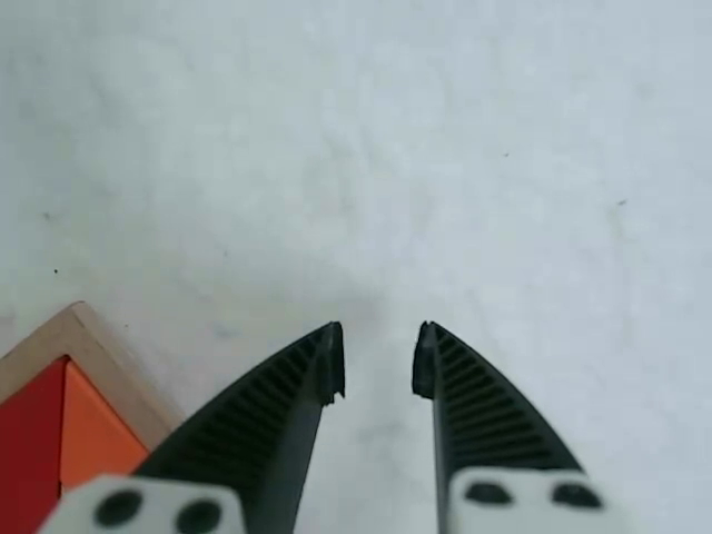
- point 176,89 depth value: 130 mm
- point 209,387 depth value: 144 mm
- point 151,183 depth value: 134 mm
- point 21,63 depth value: 129 mm
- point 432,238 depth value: 138 mm
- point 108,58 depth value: 129 mm
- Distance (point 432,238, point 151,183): 77 mm
